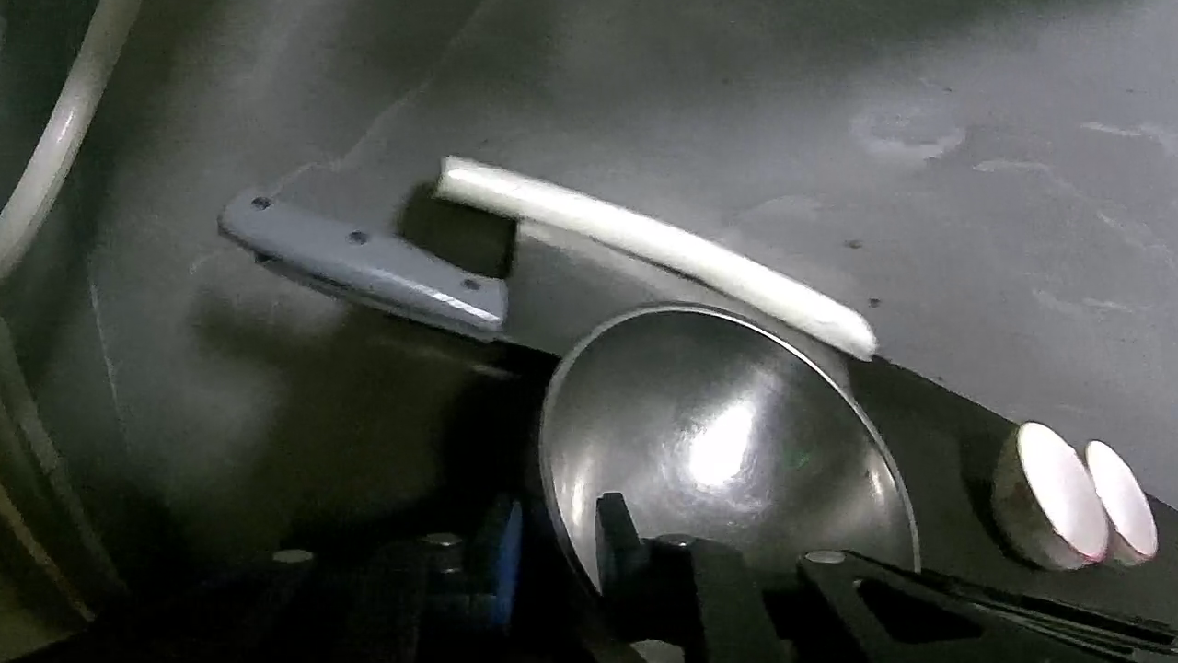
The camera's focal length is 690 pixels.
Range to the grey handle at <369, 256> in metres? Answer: About 0.232 metres
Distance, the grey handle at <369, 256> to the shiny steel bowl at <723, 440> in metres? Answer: About 0.134 metres
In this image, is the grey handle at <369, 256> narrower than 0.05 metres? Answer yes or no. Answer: Yes
